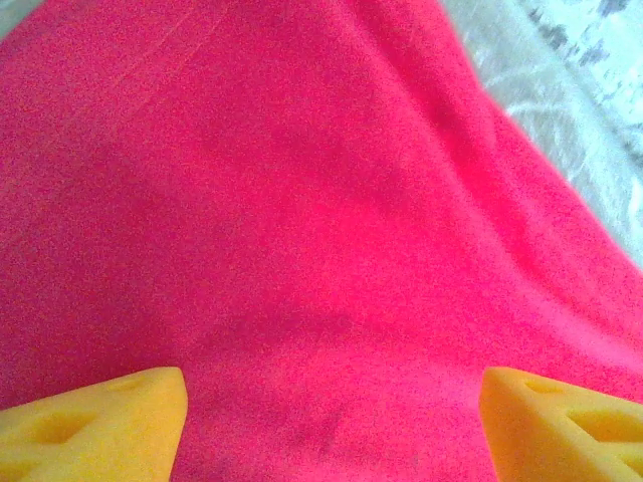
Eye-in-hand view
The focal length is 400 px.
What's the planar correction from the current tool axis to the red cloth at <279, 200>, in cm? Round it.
left: 1 centimeter and up: 3 centimeters
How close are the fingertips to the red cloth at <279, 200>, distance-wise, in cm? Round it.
5 centimeters
